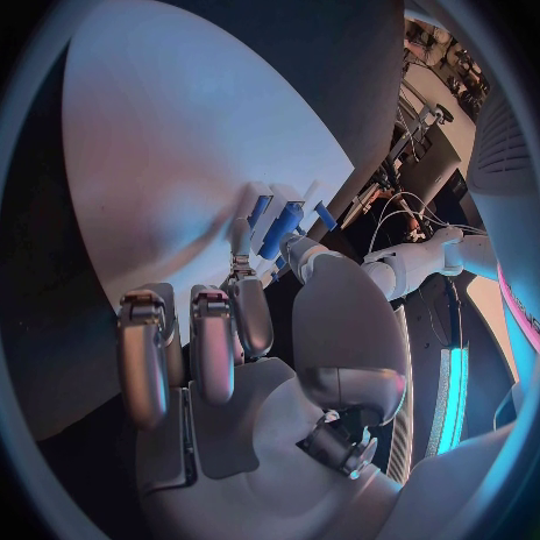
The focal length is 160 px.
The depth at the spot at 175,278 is 13 cm.
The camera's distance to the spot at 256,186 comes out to 12 cm.
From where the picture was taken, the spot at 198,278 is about 16 cm away.
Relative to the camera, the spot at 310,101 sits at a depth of 9 cm.
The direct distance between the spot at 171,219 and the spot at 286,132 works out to 10 cm.
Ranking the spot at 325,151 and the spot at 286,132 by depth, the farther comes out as the spot at 325,151.
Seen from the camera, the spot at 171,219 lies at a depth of 9 cm.
